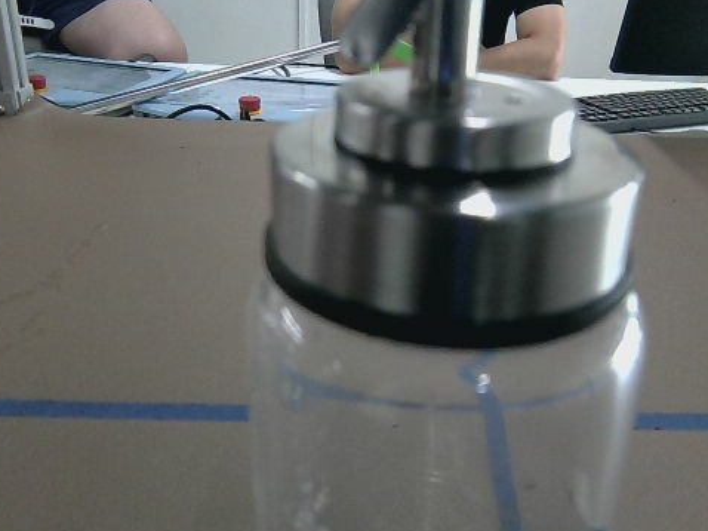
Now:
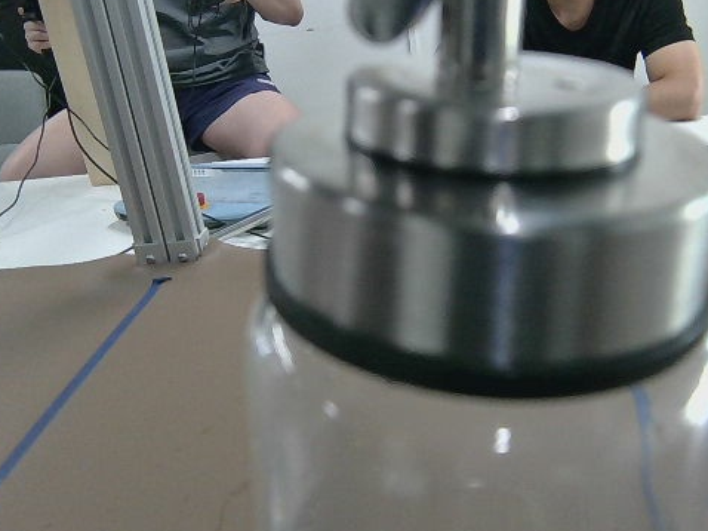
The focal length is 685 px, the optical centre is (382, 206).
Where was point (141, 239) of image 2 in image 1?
out of view
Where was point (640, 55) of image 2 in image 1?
[513, 14]
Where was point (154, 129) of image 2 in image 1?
out of view
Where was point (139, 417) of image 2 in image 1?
out of view
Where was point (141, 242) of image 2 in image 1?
out of view
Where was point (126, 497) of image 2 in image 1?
out of view
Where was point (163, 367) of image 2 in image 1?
out of view
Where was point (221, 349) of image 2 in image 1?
[24, 189]
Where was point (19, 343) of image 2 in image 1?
out of view
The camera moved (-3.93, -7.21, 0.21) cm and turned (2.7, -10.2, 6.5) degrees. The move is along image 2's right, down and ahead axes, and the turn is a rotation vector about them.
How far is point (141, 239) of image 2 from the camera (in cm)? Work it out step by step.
Match in image 1: out of view, so can't triangulate
Depth by eye ≈ 65.4 cm
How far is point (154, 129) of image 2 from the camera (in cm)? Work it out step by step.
Match in image 1: out of view, so can't triangulate
Depth by eye ≈ 61.2 cm
